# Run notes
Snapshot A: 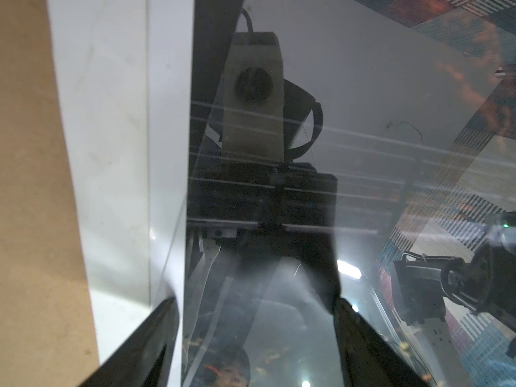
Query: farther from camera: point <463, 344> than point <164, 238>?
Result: yes
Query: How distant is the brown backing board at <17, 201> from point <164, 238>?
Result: 1.9 inches
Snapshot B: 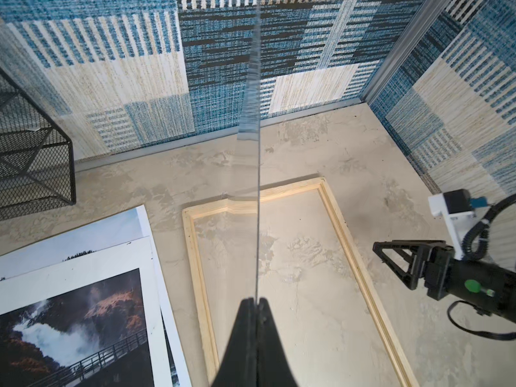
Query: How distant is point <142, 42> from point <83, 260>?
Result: 14.4 inches
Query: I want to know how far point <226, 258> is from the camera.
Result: 16.9 inches
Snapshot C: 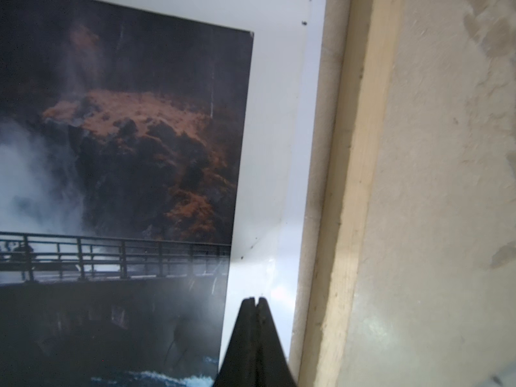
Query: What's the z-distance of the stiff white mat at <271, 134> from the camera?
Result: 4.4 inches
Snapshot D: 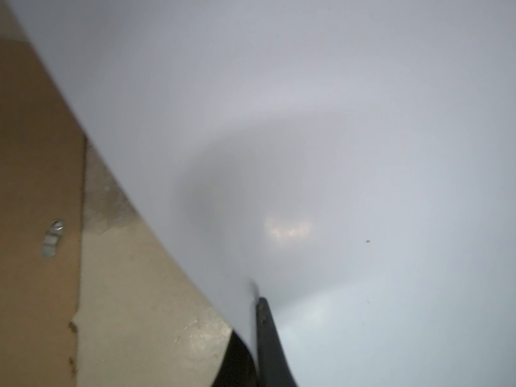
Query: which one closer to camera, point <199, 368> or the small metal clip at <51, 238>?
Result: the small metal clip at <51, 238>
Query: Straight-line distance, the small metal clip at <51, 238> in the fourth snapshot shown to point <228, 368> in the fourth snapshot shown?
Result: 6.1 inches
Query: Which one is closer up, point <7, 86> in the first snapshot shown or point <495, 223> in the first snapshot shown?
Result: point <7, 86> in the first snapshot shown
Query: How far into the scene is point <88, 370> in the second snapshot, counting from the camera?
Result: 12.9 inches
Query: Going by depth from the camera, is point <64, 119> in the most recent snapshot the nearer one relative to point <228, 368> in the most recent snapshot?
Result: no
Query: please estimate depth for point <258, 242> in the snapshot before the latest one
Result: 4.7 inches
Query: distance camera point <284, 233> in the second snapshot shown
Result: 18.4 inches
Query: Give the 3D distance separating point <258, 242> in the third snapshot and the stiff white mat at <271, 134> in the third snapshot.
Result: 2.1 inches
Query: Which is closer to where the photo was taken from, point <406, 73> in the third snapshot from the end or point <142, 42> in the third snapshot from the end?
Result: point <142, 42> in the third snapshot from the end
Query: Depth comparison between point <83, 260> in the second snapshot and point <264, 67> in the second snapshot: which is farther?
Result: point <264, 67> in the second snapshot
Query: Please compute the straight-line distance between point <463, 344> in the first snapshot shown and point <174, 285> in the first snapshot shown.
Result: 5.5 inches
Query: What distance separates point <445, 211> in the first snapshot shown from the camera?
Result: 3.1 inches
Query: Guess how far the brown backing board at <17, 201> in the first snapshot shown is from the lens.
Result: 2.8 inches
